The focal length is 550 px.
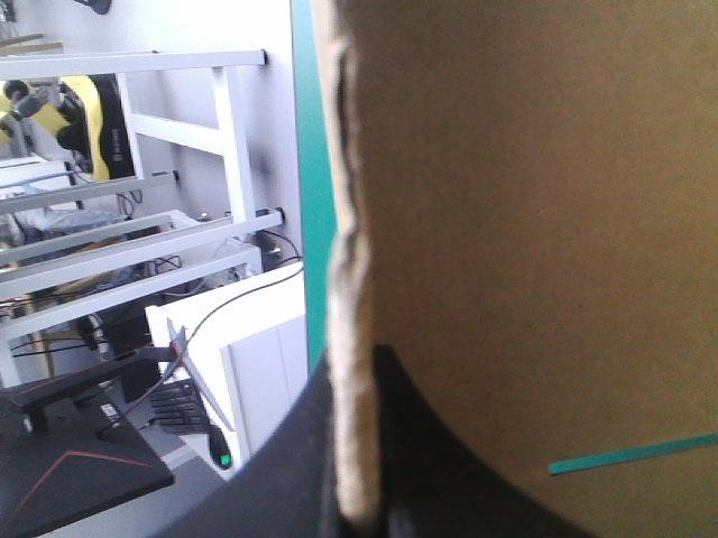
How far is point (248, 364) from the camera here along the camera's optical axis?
1.324 m

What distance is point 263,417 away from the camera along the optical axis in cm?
139.7

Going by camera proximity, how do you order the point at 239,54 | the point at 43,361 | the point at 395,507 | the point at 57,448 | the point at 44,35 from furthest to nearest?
the point at 44,35
the point at 43,361
the point at 239,54
the point at 57,448
the point at 395,507

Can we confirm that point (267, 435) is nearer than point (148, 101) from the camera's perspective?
Yes

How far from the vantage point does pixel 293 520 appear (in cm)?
6.0

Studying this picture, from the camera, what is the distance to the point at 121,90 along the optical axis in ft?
8.827

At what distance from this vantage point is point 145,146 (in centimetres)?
288.7

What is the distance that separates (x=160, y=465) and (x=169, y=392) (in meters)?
0.358

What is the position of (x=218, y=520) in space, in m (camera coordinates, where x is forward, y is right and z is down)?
(0.060, -0.015, 0.030)

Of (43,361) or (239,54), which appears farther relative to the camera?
(43,361)

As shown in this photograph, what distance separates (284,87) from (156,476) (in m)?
1.186

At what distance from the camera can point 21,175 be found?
3187mm

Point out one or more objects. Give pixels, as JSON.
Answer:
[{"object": "thin slit", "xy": [634, 452]}]

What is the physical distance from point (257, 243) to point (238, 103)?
1.861 feet

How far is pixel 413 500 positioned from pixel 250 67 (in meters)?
1.967

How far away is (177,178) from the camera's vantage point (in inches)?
106.03

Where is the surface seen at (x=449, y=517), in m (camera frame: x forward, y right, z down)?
(0.061, 0.010, 0.030)

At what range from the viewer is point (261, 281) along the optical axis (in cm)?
169.6
